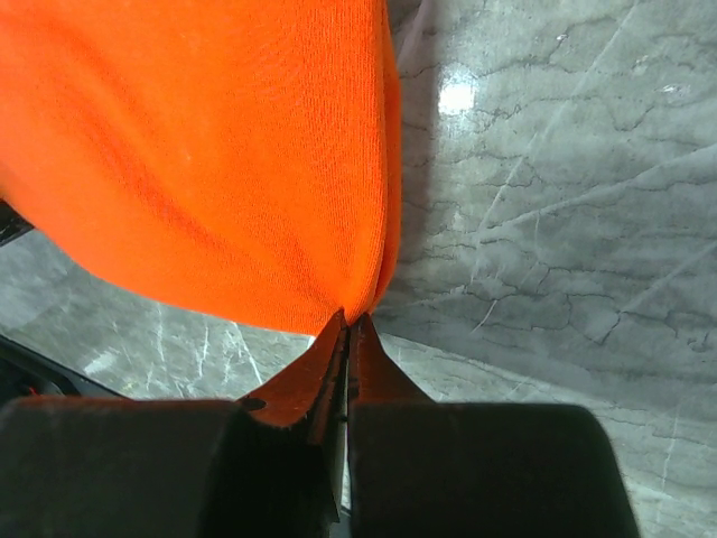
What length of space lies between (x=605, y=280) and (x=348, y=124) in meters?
0.071

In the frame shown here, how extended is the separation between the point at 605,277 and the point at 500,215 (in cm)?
2.9

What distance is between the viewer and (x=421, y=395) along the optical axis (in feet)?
0.264

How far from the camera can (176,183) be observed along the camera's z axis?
0.457 ft

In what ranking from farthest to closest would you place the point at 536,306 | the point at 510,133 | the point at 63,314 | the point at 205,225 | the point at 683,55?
the point at 63,314 > the point at 205,225 > the point at 536,306 > the point at 510,133 > the point at 683,55

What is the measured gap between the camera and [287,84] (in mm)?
102

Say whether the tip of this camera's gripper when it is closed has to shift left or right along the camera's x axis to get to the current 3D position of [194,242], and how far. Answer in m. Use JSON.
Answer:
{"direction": "left", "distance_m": 0.054}

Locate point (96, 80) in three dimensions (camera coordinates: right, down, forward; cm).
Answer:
(-8.0, -5.5, 12.9)

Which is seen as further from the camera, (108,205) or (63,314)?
(63,314)

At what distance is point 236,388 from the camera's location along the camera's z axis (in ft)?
0.773

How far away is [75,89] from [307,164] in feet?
0.277

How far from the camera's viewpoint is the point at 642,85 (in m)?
0.079

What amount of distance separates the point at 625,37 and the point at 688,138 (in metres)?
0.022

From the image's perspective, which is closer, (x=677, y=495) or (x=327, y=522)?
(x=327, y=522)

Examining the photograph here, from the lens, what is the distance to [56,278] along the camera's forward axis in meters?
0.261

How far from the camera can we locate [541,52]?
83mm

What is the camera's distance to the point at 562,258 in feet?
0.348

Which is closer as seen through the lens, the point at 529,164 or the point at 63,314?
the point at 529,164

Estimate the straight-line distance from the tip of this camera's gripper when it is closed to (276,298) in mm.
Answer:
27

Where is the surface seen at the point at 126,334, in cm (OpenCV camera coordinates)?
(-14.6, 4.1, 26.4)

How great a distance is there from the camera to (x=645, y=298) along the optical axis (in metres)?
0.103

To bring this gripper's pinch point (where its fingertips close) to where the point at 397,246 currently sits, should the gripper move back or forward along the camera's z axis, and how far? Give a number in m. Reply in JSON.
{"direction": "back", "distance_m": 0.026}

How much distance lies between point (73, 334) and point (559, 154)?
1.112 ft

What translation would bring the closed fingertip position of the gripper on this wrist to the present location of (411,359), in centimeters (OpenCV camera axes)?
(2.1, 1.4, 0.5)

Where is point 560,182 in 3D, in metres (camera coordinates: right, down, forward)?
(0.042, -0.018, 0.096)

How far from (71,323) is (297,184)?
0.874ft

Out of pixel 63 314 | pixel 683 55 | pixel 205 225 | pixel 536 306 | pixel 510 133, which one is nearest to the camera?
pixel 683 55
